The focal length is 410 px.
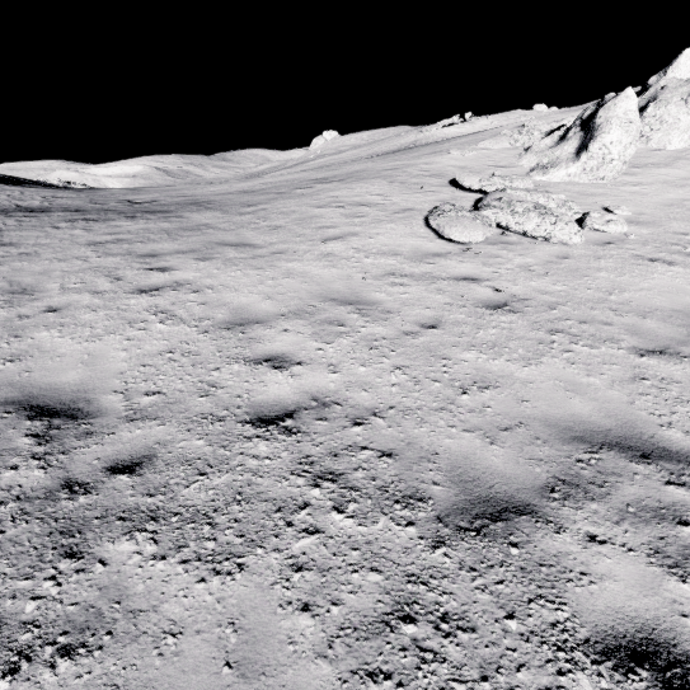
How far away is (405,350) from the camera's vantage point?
211 inches

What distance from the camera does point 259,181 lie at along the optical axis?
62.5 feet

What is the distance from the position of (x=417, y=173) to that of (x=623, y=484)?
12707 millimetres

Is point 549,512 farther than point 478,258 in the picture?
No

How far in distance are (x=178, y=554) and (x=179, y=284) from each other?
5288 millimetres

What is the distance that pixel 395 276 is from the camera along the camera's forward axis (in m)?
7.49

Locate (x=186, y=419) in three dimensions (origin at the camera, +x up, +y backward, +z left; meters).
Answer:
(-0.76, -4.22, 1.63)

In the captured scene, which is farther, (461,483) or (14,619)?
(461,483)

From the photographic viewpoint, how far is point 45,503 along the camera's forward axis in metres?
3.30

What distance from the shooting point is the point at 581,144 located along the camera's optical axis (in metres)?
12.6

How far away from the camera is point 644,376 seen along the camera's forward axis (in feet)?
16.1

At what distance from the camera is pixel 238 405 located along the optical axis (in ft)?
14.6

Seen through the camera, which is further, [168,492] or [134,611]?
[168,492]

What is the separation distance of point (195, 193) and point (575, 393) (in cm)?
1795

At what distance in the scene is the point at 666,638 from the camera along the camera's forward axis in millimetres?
2504

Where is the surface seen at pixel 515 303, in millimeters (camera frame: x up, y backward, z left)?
(695, -6592, -2774)

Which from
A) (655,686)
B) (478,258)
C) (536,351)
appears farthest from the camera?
(478,258)

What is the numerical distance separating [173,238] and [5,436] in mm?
7143

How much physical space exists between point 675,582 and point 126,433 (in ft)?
15.0

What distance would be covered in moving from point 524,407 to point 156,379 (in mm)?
4196

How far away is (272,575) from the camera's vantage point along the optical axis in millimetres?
2800

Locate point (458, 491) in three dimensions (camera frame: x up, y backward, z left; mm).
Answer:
(-1206, -3432, -940)

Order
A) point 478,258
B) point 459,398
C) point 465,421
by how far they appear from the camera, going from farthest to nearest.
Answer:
point 478,258 > point 459,398 > point 465,421
